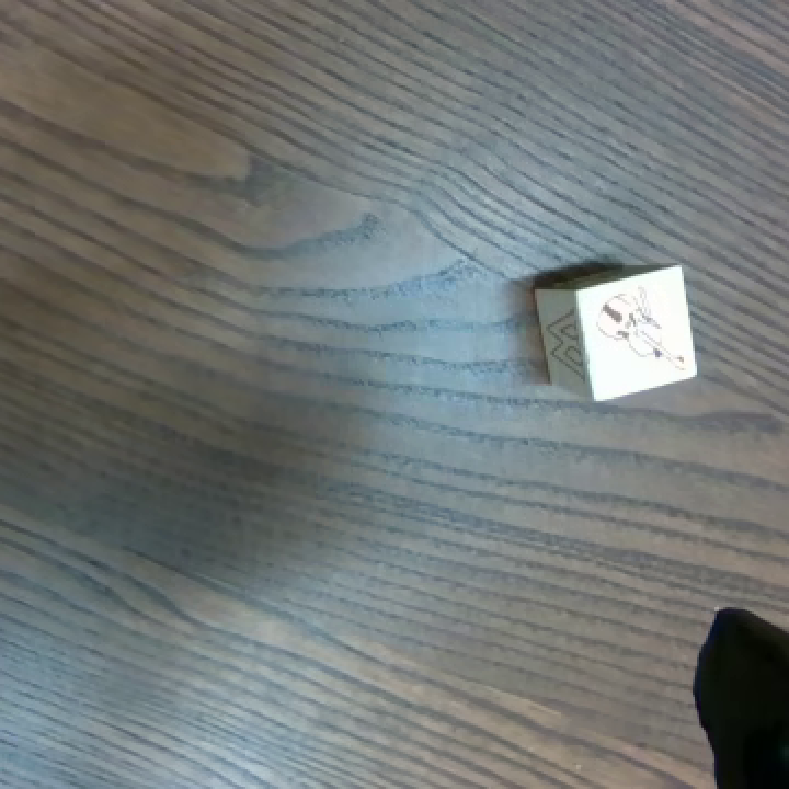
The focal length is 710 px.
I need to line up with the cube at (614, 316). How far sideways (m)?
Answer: 0.079 m to the right, roughly.
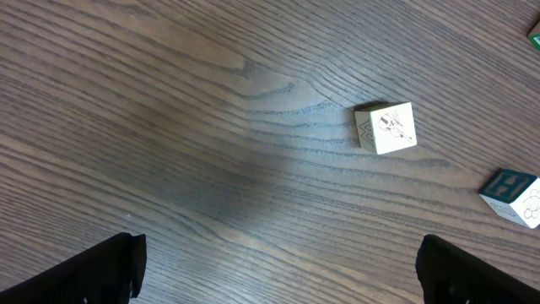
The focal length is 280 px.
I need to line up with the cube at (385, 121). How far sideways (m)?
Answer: 0.079 m to the right, roughly.
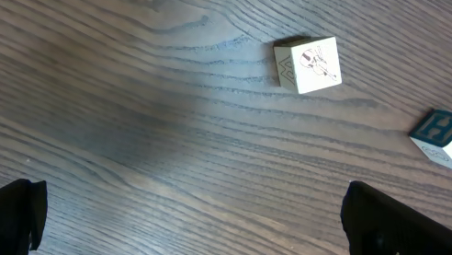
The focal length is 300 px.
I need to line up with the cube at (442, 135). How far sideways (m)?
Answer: 0.191 m to the right, roughly.
